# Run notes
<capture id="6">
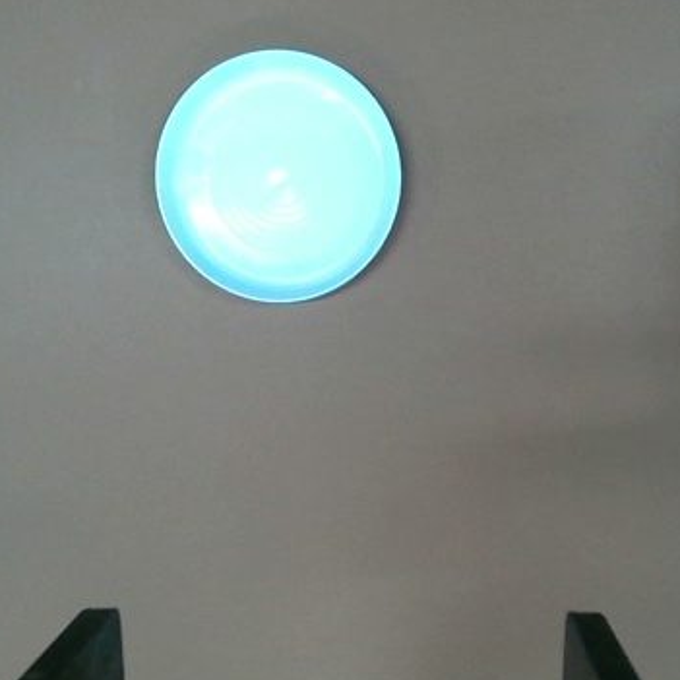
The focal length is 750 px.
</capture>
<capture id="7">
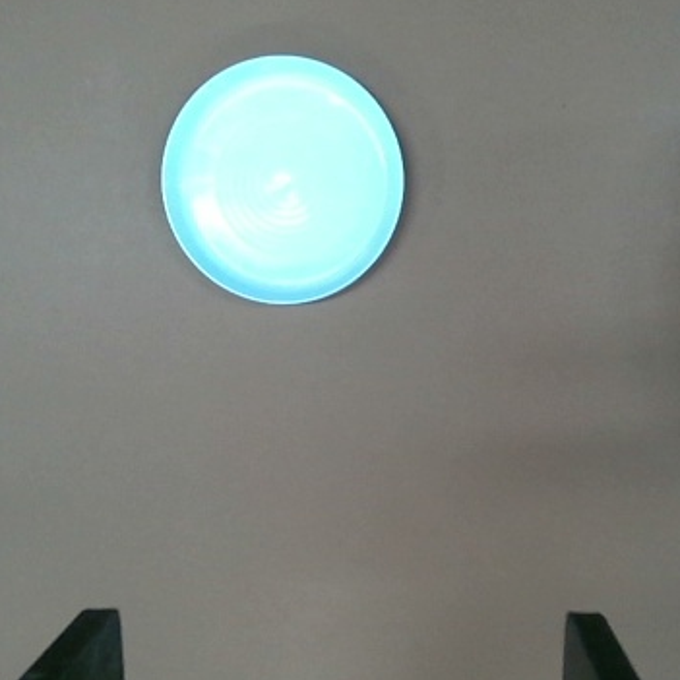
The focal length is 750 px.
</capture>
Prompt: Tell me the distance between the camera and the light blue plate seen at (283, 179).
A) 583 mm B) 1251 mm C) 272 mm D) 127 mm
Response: A

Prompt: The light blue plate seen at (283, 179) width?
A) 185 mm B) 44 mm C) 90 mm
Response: A

